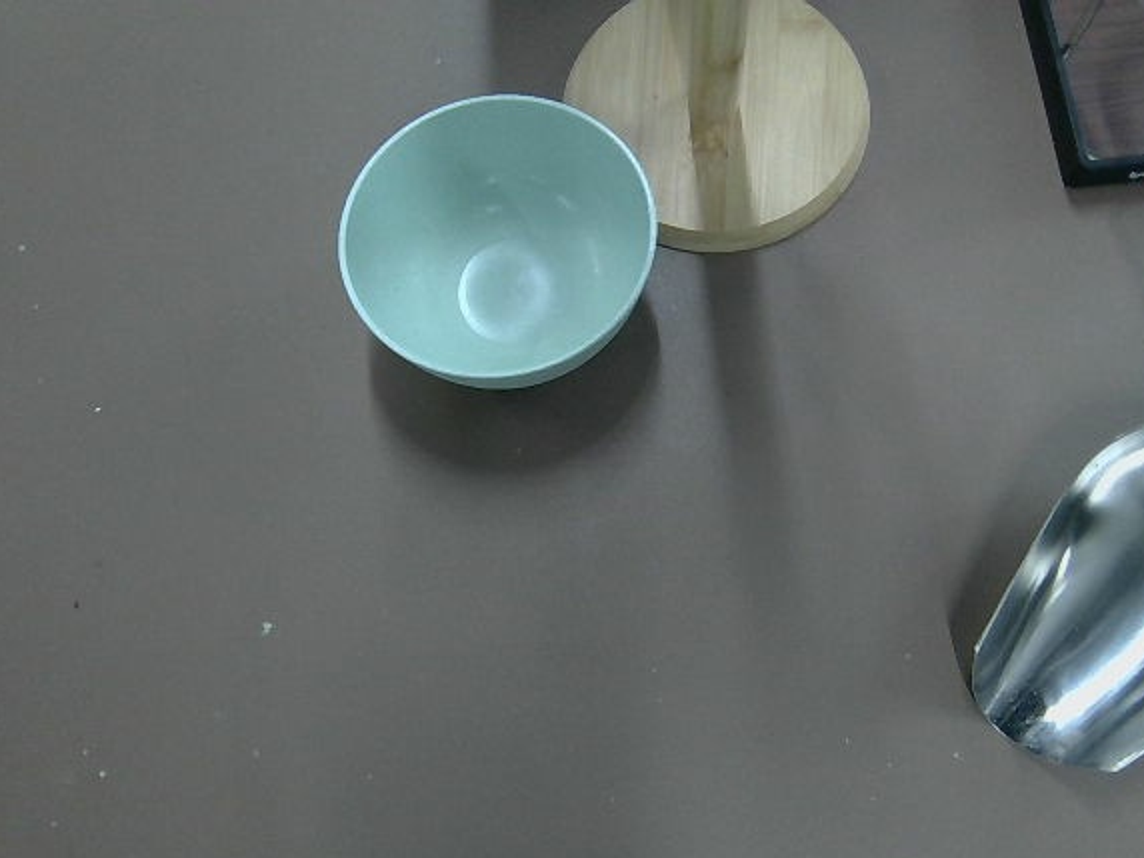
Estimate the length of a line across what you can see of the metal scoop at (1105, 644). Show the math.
True size ≈ 12.3 cm
Edge pixels: (1105, 451), (1105, 769)
Size in pixels = 769 - 451 = 318 px
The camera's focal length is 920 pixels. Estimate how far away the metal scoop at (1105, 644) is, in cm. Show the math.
Distance = focal length · true size / size in pixels = 920 · 12.3 / 318 = 35.6 cm
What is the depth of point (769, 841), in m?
0.37
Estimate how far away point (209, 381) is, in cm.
43.8
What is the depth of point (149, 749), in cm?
39.4
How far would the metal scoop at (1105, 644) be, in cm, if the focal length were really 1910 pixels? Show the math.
Distance = focal length · true size / size in pixels = 1910 · 12.3 / 318 = 73.9 cm
